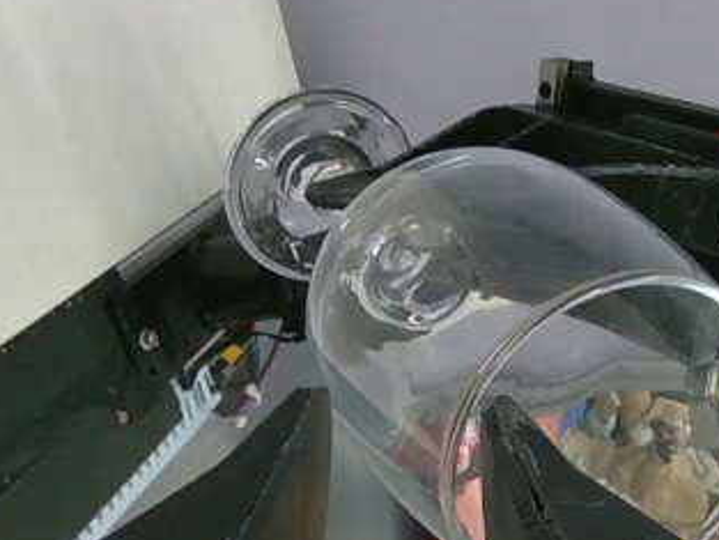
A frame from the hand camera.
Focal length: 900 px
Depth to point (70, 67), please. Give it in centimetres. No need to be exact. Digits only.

54

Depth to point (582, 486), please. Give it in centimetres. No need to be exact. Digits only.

10

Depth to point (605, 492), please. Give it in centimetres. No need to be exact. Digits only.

10

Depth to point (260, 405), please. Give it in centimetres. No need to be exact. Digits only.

69

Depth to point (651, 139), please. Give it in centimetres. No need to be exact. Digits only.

26

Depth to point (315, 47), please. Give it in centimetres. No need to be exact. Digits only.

86

